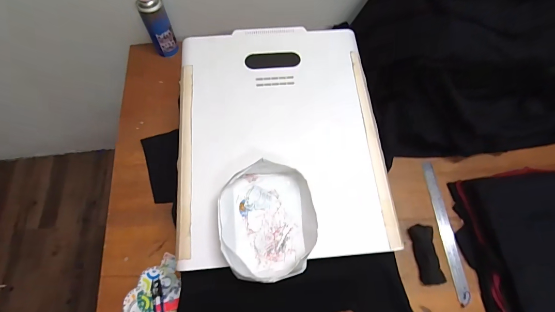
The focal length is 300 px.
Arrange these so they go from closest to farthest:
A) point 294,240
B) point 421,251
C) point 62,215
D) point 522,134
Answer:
point 294,240
point 421,251
point 522,134
point 62,215

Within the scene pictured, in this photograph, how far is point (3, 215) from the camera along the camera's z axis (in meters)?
1.477

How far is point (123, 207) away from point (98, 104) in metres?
1.388

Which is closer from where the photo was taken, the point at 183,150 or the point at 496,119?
the point at 183,150

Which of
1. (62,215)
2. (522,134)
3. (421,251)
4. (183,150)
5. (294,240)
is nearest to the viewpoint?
(294,240)

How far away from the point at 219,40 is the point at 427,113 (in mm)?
512

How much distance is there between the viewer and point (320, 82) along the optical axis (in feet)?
2.099

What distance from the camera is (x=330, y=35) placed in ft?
2.229

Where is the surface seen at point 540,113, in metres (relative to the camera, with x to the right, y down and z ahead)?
(0.626, -0.102, 0.706)

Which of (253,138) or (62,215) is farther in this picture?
(62,215)

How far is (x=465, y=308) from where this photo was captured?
63.2cm

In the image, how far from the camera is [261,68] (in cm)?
66.0

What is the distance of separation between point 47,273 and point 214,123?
1.287 m

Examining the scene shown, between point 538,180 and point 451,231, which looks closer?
point 538,180

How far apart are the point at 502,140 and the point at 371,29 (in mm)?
420

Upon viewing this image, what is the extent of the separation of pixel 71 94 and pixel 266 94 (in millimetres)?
1564

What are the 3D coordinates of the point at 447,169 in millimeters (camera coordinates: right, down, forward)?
(433, 35, 756)

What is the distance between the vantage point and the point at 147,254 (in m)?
0.658

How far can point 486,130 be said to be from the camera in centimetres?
68.3

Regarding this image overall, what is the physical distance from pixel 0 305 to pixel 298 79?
5.264ft

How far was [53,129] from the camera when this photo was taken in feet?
5.374

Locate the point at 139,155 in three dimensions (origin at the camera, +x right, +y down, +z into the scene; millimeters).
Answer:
(-347, -2, 744)

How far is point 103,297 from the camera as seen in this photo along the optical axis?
2.030 ft
